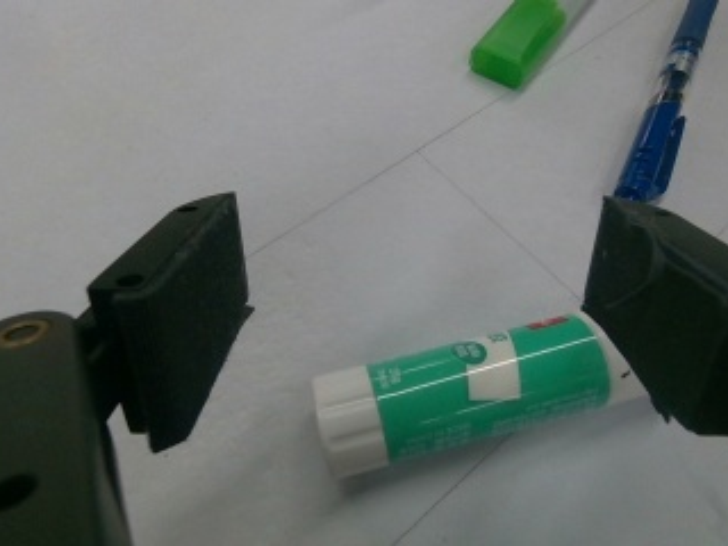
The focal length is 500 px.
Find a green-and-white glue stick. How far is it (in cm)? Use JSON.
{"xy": [410, 406], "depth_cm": 11.5}
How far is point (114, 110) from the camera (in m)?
0.19
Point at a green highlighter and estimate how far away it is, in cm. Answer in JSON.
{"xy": [519, 39], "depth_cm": 19.5}
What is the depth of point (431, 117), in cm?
19.2
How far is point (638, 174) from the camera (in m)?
0.17
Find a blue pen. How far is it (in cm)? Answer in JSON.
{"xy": [644, 178], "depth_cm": 16.7}
